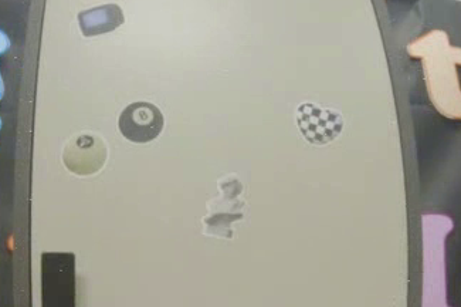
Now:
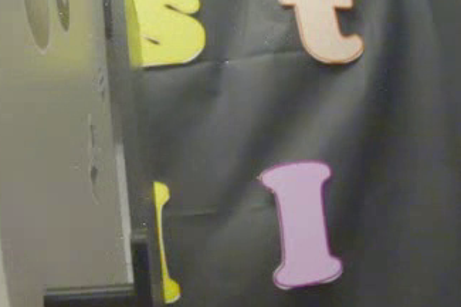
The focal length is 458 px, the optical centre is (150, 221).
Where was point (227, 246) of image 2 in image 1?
hidden
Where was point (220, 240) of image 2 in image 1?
hidden
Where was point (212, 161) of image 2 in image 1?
hidden
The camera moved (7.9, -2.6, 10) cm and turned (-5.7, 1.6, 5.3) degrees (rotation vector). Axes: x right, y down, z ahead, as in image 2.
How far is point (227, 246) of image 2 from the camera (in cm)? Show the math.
In image 1: hidden, so can't triangulate
Depth by eye ≈ 104.8 cm
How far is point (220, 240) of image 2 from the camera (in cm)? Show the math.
In image 1: hidden, so can't triangulate
Depth by eye ≈ 104.8 cm
